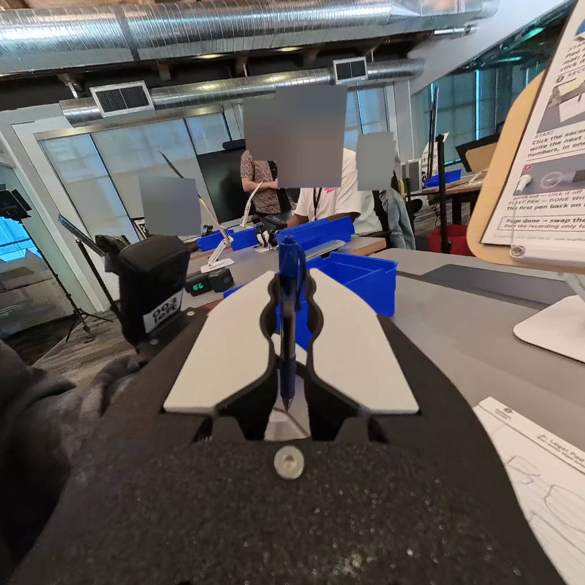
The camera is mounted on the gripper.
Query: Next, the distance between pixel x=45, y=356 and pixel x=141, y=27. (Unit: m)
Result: 3.63 meters
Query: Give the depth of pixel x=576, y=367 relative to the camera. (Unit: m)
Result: 0.27 meters
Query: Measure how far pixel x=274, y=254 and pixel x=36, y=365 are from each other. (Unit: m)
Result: 3.29 meters
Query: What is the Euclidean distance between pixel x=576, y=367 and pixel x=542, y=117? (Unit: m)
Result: 0.28 meters
